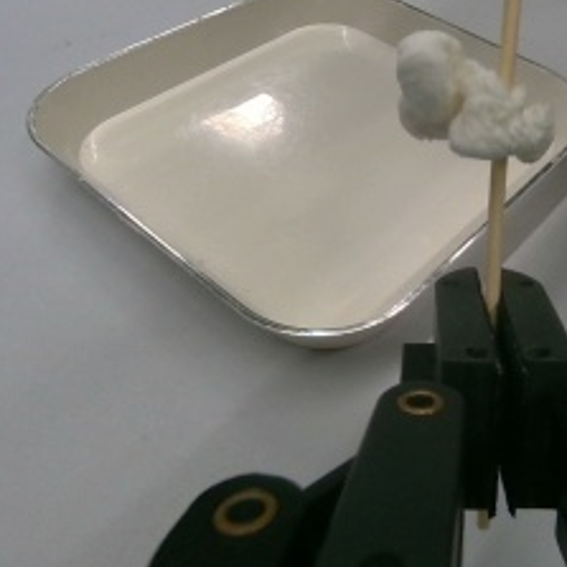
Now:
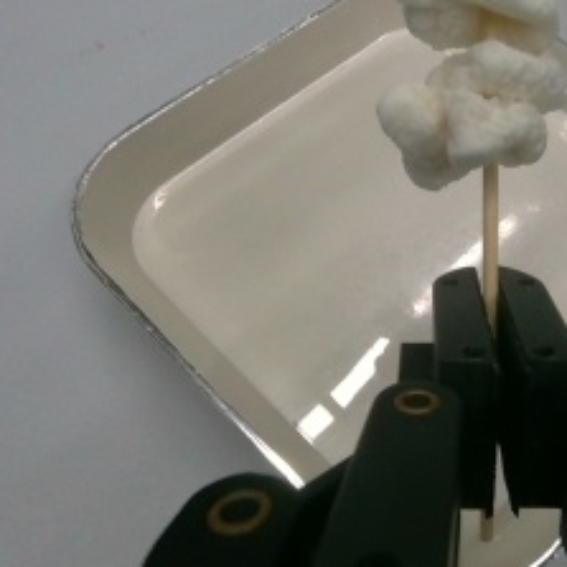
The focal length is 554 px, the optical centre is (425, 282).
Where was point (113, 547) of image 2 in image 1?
[40, 350]
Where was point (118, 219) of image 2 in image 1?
[68, 135]
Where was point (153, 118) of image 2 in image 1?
[101, 62]
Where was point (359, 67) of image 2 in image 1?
[274, 48]
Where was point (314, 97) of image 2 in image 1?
[236, 66]
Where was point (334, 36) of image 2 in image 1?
[251, 23]
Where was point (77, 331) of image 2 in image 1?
[28, 213]
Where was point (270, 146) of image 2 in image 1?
[198, 95]
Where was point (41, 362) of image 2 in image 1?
out of view
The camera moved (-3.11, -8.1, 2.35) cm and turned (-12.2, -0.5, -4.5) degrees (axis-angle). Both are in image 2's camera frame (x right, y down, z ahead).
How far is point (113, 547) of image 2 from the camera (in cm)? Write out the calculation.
Same point in image 1: (40, 350)
Lens distortion: small
Without the rotation = (40, 350) rotated by (12.2, 0.5, 4.5) degrees = (47, 201)
Parallax in y = 201 − 547 = -346 px
Pixels from centre = 201 − 282 = -81 px
Depth = (focal length × move down − pixels from centre × move ahead) / parallax = (554 × (-8.1) − (-81) × 2.35) / (-346) = (-4487.4 − (-190.35)) / (-346) = -4297.05 / (-346) = 12.4 cm
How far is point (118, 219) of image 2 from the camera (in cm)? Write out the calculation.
Same point in image 1: (68, 135)
Lens distortion: small
Without the rotation = (68, 135) rotated by (12.2, 0.5, 4.5) degrees = (61, -31)
Parallax in y = -31 − 219 = -250 px
Pixels from centre = -31 − 282 = -313 px
Depth = (focal length × move down − pixels from centre × move ahead) / parallax = (554 × (-8.1) − (-313) × 2.35) / (-250) = (-4487.4 − (-735.55)) / (-250) = -3751.85 / (-250) = 15.0 cm
